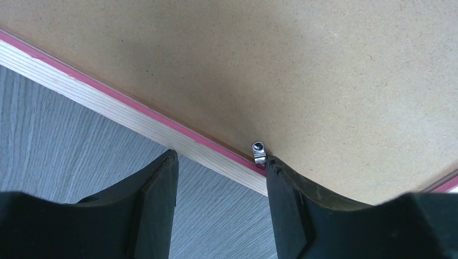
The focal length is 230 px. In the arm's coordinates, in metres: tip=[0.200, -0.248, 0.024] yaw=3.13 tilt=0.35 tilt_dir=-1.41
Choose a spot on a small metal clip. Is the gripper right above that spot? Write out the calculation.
Small metal clip: at (260, 152)
Where the gripper would land: (224, 158)
Offset right in the image ~ 0.022 m
Offset up in the image ~ 0.004 m
Image right, in the arm's axes = (cos(yaw), sin(yaw)) = (cos(3.13), sin(3.13)) = (-1.000, 0.012)
Image up, in the arm's axes = (-sin(yaw), cos(yaw)) = (-0.012, -1.000)
Move = offset right * image right + offset up * image up = 0.022 * (-1.000, 0.012) + 0.004 * (-0.012, -1.000) = (-0.022, -0.004) m
Goal = tip + move = (0.200, -0.248) + (-0.022, -0.004) = (0.178, -0.252) m
Length of the move = sqrt((-0.022)**2 + (-0.004)**2) = 0.022 m
Lined up (within 0.02 m)? 0.022 >= 0.02, so no
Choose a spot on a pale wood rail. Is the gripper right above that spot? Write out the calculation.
Pale wood rail: at (108, 91)
Where the gripper would land: (224, 158)
Offset right in the image ~ -0.064 m
Offset up in the image ~ 0.044 m
Image right, in the arm's axes = (cos(yaw), sin(yaw)) = (cos(3.13), sin(3.13)) = (-1.000, 0.012)
Image up, in the arm's axes = (-sin(yaw), cos(yaw)) = (-0.012, -1.000)
Move = offset right * image right + offset up * image up = -0.064 * (-1.000, 0.012) + 0.044 * (-0.012, -1.000) = (0.063, -0.045) m
Goal = tip + move = (0.200, -0.248) + (0.063, -0.045) = (0.263, -0.293) m
Length of the move = sqrt(0.063**2 + (-0.045)**2) = 0.077 m
Lined up (within 0.02 m)? 0.077 >= 0.02, so no
